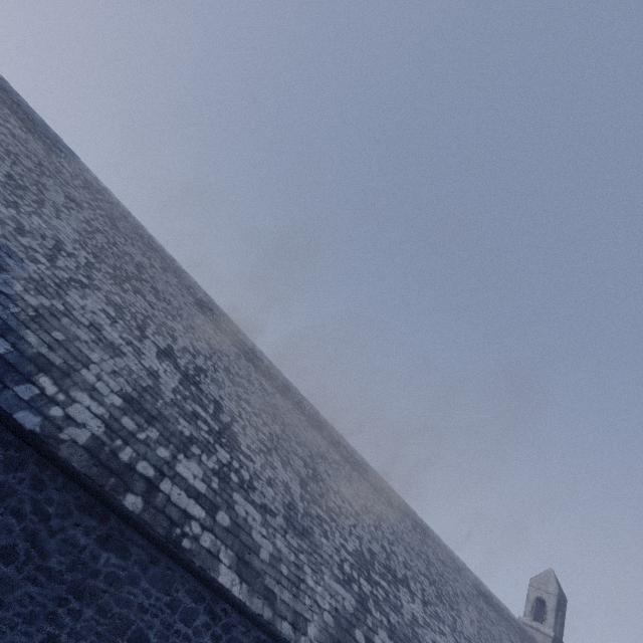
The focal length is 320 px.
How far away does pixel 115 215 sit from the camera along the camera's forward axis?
11688 millimetres

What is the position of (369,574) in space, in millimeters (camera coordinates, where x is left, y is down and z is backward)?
(-1411, 7473, -9508)

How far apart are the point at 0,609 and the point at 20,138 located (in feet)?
39.3

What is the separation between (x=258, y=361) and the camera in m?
13.6

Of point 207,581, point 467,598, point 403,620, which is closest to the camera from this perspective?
point 207,581

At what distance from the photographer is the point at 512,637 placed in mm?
15812

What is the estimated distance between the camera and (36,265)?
22.8 feet

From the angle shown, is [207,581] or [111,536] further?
[207,581]

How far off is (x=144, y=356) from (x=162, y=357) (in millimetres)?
595

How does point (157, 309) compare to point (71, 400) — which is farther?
point (157, 309)

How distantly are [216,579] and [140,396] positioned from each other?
376cm

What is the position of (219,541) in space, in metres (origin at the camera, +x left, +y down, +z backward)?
(1.94, 4.18, -6.12)

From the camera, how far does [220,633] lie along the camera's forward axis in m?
5.55

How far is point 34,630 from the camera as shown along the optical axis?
444 centimetres

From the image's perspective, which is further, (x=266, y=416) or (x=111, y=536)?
(x=266, y=416)

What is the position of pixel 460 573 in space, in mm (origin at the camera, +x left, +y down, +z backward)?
(-7013, 12684, -16203)

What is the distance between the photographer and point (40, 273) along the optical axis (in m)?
6.88

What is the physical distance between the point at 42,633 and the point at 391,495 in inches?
550

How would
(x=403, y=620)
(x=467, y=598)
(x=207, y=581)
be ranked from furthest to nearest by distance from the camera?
(x=467, y=598)
(x=403, y=620)
(x=207, y=581)

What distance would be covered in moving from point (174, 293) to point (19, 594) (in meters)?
8.53

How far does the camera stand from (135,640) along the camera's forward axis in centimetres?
495

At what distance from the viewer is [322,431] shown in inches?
563

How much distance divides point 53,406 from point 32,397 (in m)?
0.32
